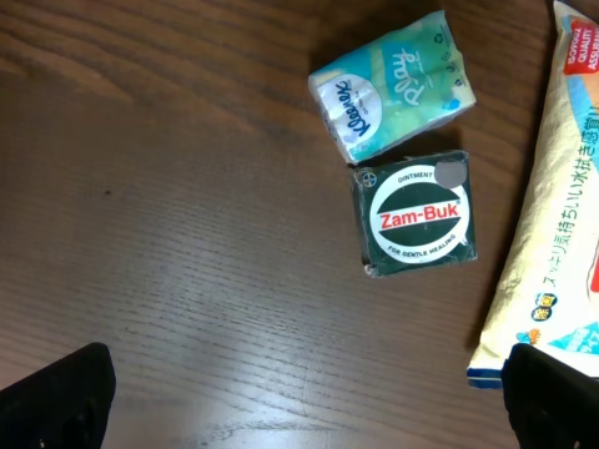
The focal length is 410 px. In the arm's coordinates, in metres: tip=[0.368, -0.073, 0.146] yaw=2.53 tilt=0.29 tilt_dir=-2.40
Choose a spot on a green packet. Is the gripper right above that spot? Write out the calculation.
Green packet: pixel (392, 89)
Spot straight below the gripper: (287, 236)
Gap right in the picture ≈ 0.052 m
Gap up in the picture ≈ 0.083 m
Picture right, in the arm's axes = (cos(yaw), sin(yaw)) = (cos(2.53), sin(2.53)) = (-0.819, 0.574)
Picture up, in the arm's axes = (-sin(yaw), cos(yaw)) = (-0.574, -0.819)
Move = gap right × picture right + gap up × picture up = 0.052 × (-0.819, 0.574) + 0.083 × (-0.574, -0.819) = (-0.090, -0.038) m
Goal = tip + move = (0.368, -0.073) + (-0.090, -0.038) = (0.278, -0.111) m
Distance to move = √((-0.090)² + (-0.038)²) = 0.098 m
Lined up (within 0.02 m)? 0.098 ≥ 0.02, so no
